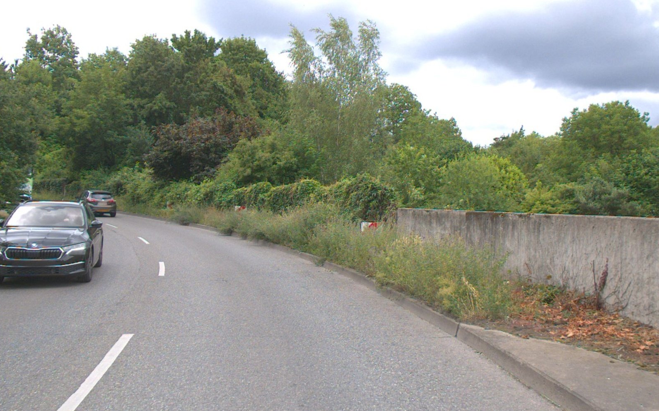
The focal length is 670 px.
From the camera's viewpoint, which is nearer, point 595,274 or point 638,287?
point 638,287

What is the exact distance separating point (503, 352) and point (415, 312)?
2964 mm

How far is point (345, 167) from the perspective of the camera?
35.1 m

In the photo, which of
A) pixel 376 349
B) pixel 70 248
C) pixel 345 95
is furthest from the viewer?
pixel 345 95

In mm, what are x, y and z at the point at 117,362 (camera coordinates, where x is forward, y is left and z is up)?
(6485, 2052, -1440)

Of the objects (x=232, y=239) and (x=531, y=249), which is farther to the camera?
(x=232, y=239)

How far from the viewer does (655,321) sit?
6.76 metres

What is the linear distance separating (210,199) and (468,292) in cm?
2829

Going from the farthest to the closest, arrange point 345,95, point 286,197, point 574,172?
1. point 574,172
2. point 345,95
3. point 286,197

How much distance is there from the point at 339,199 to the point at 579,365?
13.7 metres

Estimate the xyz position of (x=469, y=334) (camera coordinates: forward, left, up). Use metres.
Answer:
(7.37, -1.55, -1.36)

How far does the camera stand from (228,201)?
1291 inches

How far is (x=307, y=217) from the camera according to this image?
1890 cm

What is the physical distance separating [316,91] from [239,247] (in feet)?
55.5

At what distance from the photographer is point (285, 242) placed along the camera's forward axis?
20230mm

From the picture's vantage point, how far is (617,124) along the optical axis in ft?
241

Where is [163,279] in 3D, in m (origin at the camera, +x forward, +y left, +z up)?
(13.20, 3.27, -1.39)

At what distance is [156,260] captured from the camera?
56.0 ft

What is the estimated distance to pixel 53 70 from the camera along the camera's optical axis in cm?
7798

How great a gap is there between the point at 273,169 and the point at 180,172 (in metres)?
9.49

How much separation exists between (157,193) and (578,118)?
5556 cm

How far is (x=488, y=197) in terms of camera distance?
38.5m

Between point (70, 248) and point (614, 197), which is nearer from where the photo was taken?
point (70, 248)
